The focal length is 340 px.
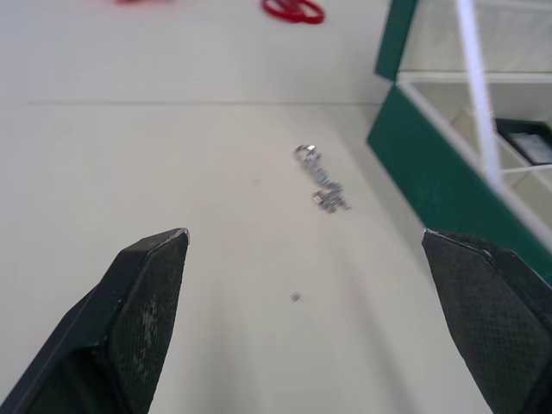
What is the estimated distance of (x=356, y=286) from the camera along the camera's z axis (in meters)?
0.20

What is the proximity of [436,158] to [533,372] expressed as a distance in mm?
189

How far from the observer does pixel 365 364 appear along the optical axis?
17.1cm

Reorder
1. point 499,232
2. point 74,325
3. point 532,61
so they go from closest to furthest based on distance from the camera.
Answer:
point 74,325 < point 499,232 < point 532,61

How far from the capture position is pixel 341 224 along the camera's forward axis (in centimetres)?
23.3

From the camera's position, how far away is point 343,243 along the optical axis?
0.730ft

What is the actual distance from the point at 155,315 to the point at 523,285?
7.4 cm

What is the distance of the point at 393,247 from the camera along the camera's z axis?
227mm

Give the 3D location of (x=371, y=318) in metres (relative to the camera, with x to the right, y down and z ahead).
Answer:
(0.054, 0.063, 0.190)

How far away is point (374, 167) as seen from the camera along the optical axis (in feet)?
0.92

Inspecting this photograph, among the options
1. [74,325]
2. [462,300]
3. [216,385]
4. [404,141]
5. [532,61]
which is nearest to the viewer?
[74,325]

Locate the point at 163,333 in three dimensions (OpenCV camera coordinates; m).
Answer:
(-0.026, 0.030, 0.079)

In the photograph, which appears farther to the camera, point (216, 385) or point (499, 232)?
point (499, 232)

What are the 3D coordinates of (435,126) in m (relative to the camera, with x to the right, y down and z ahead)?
(0.108, -0.053, 0.228)

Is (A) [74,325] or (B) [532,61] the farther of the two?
(B) [532,61]

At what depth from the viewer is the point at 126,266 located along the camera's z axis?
70mm

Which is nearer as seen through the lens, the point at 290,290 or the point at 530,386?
the point at 530,386

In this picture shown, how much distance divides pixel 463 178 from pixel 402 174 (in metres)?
0.06

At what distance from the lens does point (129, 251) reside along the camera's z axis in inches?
2.98

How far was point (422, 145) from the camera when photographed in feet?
0.78

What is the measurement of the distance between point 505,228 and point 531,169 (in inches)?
4.22

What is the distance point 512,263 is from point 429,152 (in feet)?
0.59

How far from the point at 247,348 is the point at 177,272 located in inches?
3.42
